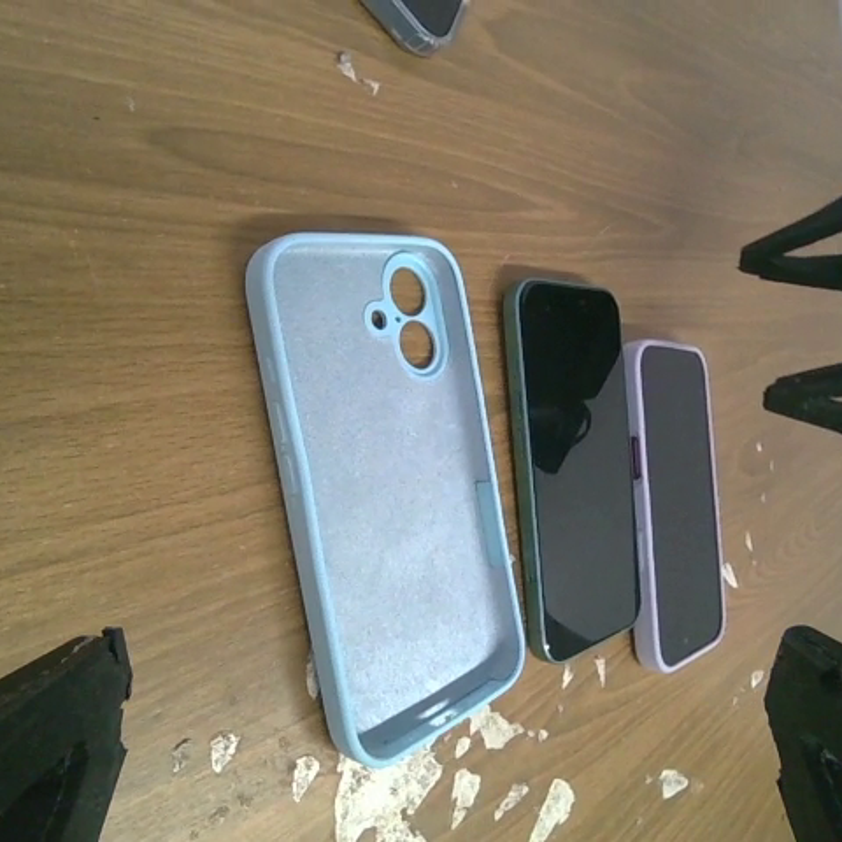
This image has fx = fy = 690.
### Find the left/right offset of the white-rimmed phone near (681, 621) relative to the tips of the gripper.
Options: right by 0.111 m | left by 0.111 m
right by 0.111 m

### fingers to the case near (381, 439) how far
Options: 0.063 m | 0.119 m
0.119 m

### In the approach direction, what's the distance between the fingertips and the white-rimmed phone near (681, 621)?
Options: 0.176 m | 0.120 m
0.176 m

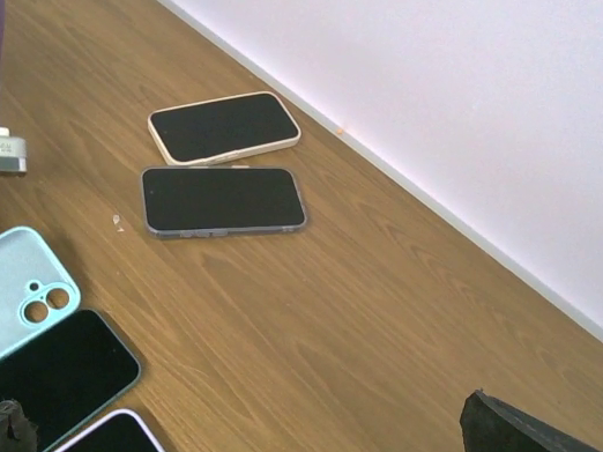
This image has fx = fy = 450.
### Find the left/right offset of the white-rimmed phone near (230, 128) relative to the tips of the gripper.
left by 0.017 m

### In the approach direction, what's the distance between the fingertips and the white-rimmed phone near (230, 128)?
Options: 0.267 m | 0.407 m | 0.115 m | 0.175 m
0.407 m

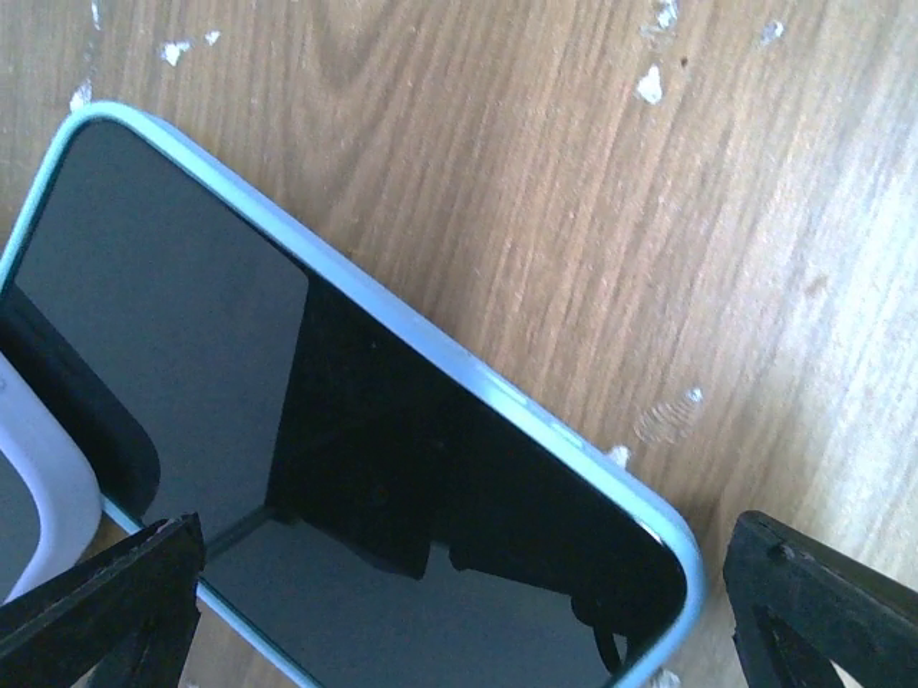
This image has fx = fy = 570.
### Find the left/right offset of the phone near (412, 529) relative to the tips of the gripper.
left by 0.009 m

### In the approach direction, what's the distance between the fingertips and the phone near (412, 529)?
0.011 m

